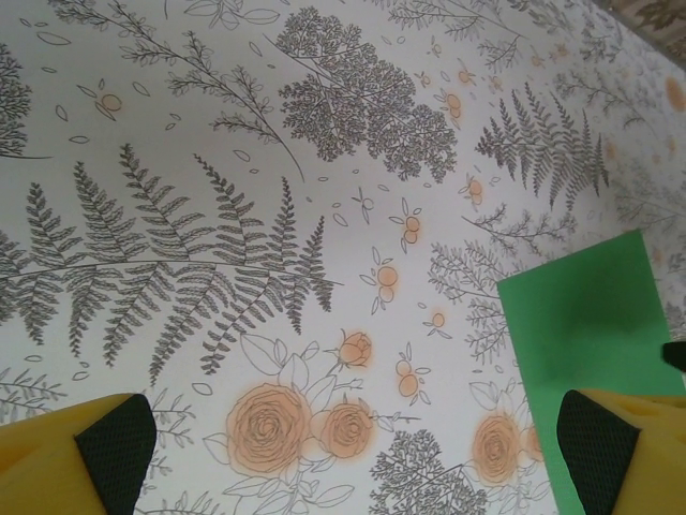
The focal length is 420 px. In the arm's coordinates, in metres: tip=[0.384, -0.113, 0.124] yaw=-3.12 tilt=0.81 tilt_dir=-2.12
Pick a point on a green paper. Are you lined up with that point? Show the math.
Green paper: at (584, 315)
Where the gripper would land if lowered vertically: (233, 379)
Gap right in the image: about 0.255 m
Gap up in the image: about 0.034 m
Image right, in the arm's axes = (cos(yaw), sin(yaw)) = (cos(-3.12), sin(-3.12)) = (-1.000, -0.022)
Image up, in the arm's axes = (-sin(yaw), cos(yaw)) = (0.022, -1.000)
Move = gap right * image right + gap up * image up = 0.255 * (-1.000, -0.022) + 0.034 * (0.022, -1.000) = (-0.254, -0.040) m
New position = tip + move = (0.384, -0.113) + (-0.254, -0.040) = (0.130, -0.153) m
Distance to move = sqrt((-0.254)^2 + (-0.040)^2) = 0.257 m
Lined up (within 0.02 m)? 0.257 >= 0.02, so no
